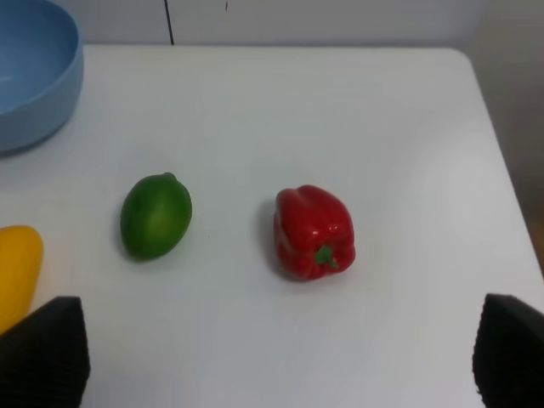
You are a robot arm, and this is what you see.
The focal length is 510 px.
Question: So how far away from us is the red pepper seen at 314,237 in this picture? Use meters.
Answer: Around 0.439 meters.

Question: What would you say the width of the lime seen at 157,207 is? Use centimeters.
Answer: Around 6.2 centimeters.

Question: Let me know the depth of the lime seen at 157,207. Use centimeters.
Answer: Around 45.7 centimeters.

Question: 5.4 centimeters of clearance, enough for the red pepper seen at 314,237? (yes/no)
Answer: No.

